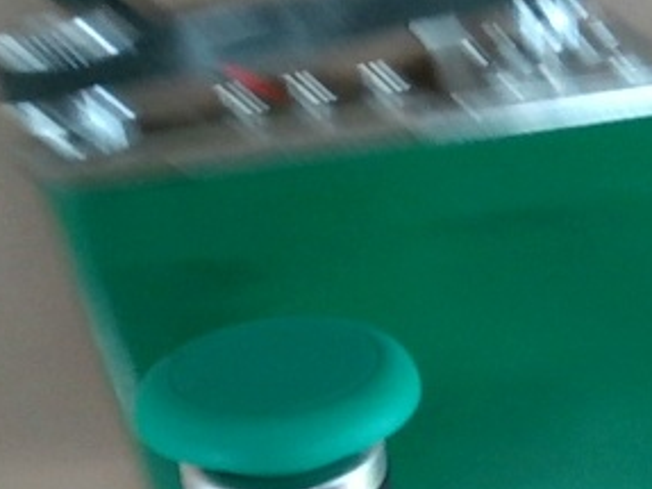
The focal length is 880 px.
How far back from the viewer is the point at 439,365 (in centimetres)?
19.7

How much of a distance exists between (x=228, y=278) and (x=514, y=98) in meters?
0.070

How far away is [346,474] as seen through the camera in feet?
0.385

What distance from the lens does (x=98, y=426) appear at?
0.942ft

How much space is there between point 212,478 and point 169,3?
0.149 metres

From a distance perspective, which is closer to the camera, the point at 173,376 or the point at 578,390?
the point at 173,376

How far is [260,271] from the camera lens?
0.189 metres

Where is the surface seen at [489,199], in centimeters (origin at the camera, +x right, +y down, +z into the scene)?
(3.4, -0.9, 18.0)

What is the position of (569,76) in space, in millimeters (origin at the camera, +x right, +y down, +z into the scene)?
(52, -36, 188)

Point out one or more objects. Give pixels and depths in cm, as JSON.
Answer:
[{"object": "green-capped button", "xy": [278, 396], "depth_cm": 11.9}]

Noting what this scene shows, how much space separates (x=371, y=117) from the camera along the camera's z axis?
0.179 m

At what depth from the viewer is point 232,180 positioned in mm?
180

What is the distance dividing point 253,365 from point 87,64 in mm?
78

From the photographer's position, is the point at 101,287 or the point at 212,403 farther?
the point at 101,287

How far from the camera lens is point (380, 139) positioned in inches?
6.92

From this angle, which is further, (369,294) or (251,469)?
(369,294)

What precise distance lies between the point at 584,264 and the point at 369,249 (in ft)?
0.152

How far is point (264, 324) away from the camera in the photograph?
140 millimetres
